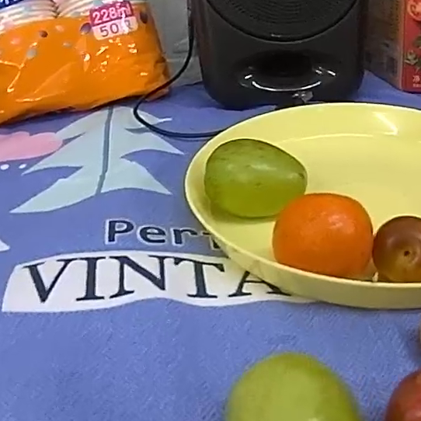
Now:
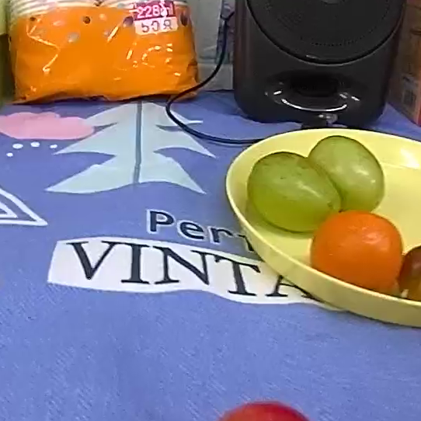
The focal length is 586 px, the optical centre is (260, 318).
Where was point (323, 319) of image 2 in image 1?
[288, 315]
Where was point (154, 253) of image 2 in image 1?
[111, 264]
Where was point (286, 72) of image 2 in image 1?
[251, 56]
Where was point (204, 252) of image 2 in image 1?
[164, 256]
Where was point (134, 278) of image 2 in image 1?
[89, 294]
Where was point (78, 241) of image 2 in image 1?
[34, 263]
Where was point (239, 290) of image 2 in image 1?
[199, 292]
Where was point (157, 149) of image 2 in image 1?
[124, 154]
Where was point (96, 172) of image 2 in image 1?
[61, 186]
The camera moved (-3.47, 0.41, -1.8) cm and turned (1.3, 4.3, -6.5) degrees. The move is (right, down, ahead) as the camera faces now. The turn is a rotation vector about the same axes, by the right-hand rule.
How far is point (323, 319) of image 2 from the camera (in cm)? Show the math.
Match in image 1: (288, 315)
Lens distortion: small
Without the rotation = (288, 315) rotated by (-1.3, -4.3, 6.5) degrees = (243, 329)
Disparity in x = 243 - 323 = -80 px
Pixels from centre = 243 - 260 = -17 px
Depth = (focal length * move right - pixels from centre * move ahead) / disparity = (586 * (-3.47) - (-17) * (-1.8)) / (-80) = (-2033.42 - 30.6) / (-80) = -2064.02 / (-80) = 25.8 cm
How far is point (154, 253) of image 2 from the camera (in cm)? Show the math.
Match in image 1: (111, 264)
Lens distortion: small
Without the rotation = (111, 264) rotated by (-1.3, -4.3, 6.5) degrees = (70, 257)
Disparity in x = 70 - 154 = -84 px
Pixels from centre = 70 - 260 = -190 px
Depth = (focal length * move right - pixels from centre * move ahead) / disparity = (586 * (-3.47) - (-190) * (-1.8)) / (-84) = (-2033.42 - 342) / (-84) = -2375.42 / (-84) = 28.3 cm
